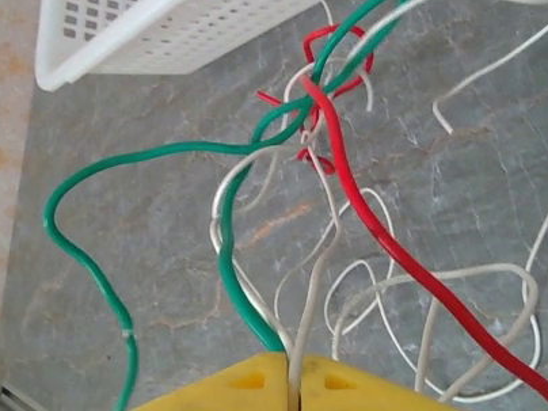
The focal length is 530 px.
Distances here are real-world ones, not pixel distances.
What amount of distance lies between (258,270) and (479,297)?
0.145m

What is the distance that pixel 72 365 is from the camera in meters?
0.518

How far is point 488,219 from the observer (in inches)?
8.55

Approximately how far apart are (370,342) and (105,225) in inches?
12.78

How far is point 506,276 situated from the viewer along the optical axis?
0.686 ft

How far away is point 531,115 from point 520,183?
0.028 metres

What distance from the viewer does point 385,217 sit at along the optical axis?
258mm

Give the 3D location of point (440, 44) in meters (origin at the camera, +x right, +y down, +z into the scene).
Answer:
(0.079, -0.077, 0.245)

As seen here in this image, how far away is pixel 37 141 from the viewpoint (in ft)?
2.297

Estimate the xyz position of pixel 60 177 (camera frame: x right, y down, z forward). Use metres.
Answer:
(-0.245, -0.033, 0.618)

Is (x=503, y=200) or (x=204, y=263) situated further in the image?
(x=204, y=263)

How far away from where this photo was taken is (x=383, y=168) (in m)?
0.262

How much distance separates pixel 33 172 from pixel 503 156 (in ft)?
2.063

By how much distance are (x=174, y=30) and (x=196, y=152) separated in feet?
0.388

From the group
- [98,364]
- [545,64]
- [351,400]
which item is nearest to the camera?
[351,400]

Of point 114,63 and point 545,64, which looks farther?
point 114,63

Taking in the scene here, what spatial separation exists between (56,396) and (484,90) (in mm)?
500

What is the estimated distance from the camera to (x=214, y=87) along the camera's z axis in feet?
1.279

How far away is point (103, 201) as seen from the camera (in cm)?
51.4

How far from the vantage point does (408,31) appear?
260 millimetres

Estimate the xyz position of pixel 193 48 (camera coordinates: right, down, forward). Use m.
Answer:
(-0.052, -0.102, 0.340)

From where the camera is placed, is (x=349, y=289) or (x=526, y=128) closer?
(x=526, y=128)

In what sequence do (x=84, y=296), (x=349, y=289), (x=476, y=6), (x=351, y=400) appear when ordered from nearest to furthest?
(x=351, y=400) < (x=476, y=6) < (x=349, y=289) < (x=84, y=296)
